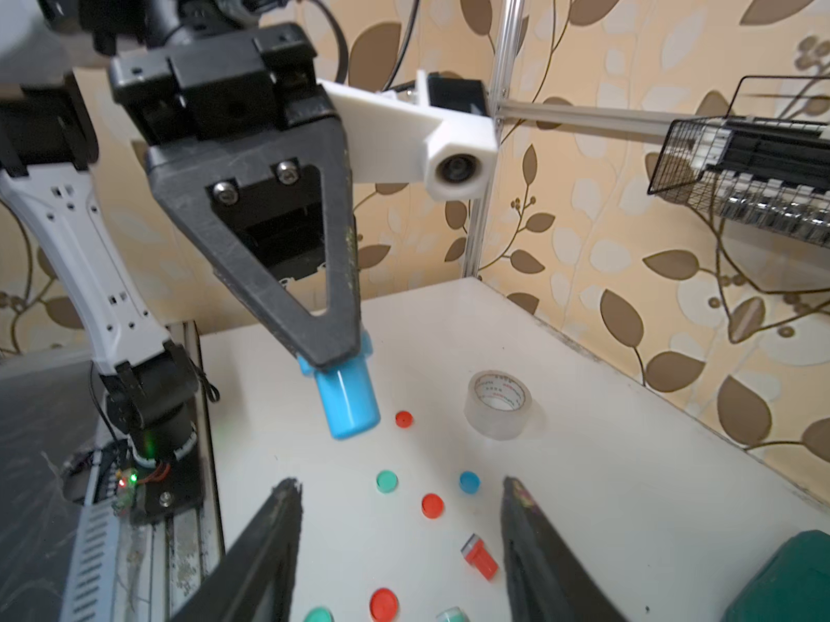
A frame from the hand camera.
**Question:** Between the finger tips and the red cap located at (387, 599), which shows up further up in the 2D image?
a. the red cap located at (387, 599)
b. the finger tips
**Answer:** b

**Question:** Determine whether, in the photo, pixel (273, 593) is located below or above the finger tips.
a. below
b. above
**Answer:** a

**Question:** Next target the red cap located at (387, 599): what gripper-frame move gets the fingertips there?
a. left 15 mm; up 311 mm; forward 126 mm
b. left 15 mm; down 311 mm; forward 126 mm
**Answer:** b

